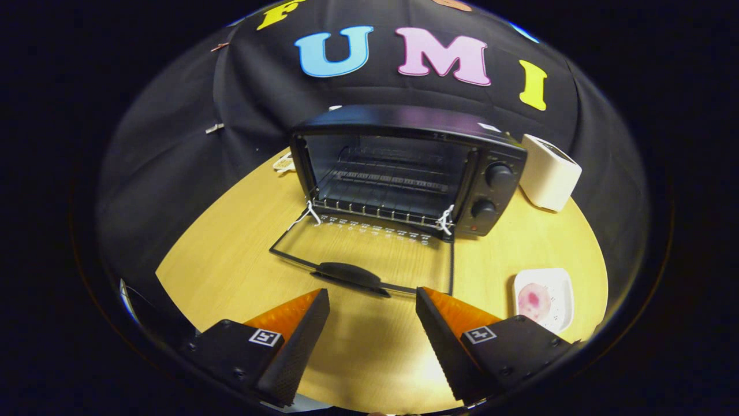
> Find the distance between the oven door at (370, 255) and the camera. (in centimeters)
about 28.2 cm
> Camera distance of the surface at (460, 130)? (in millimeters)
about 188 mm
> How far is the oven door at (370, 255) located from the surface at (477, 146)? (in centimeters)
about 22.6 cm
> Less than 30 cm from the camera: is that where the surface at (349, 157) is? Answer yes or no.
no
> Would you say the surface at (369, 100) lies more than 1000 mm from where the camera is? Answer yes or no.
no
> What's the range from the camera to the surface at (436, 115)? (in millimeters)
about 248 mm
